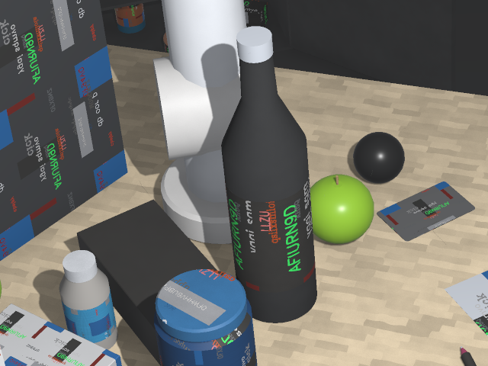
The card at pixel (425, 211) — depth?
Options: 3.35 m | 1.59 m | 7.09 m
1.59 m
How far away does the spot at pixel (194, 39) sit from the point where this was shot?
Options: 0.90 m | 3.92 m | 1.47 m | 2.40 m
1.47 m
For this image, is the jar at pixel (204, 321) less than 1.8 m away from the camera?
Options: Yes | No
Yes
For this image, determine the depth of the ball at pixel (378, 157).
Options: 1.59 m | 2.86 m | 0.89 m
1.59 m
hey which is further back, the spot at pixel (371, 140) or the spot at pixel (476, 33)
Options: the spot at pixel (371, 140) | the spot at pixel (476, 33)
the spot at pixel (476, 33)
